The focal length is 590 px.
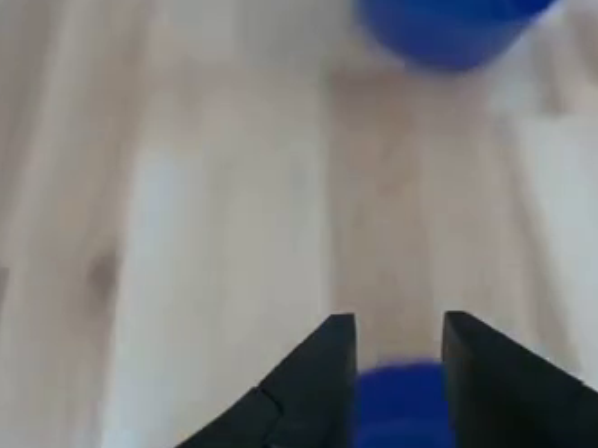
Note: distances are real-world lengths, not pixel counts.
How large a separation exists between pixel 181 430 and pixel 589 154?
0.851 ft

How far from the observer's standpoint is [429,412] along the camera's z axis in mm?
241

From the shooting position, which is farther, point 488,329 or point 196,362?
point 196,362

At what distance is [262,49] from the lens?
33.4 cm

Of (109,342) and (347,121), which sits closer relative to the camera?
(109,342)

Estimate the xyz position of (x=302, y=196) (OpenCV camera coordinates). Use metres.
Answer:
(0.002, -0.014, 0.291)

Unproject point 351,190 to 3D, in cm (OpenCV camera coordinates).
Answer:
(2.7, -1.7, 29.6)

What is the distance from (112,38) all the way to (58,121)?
2.34 inches

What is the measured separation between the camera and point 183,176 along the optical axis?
0.956ft

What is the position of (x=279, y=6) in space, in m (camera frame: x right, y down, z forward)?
(-0.011, -0.128, 0.351)

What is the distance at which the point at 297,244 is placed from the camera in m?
0.28

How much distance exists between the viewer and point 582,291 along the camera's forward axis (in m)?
0.28

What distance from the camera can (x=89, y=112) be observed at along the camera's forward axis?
30.4cm

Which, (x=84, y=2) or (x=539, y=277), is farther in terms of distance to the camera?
(x=84, y=2)

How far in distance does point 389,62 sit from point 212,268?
0.16 m

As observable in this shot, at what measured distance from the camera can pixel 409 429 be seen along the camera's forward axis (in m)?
0.24

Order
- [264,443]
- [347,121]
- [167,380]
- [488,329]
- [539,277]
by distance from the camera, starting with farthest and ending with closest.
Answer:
[347,121] → [539,277] → [167,380] → [488,329] → [264,443]

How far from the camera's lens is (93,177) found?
28.6 centimetres

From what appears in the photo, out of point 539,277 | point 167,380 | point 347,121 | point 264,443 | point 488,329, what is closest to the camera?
point 264,443

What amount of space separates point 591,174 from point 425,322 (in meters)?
0.14

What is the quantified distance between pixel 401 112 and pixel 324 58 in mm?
55

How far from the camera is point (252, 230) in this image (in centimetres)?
28.0

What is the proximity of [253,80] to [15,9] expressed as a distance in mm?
133
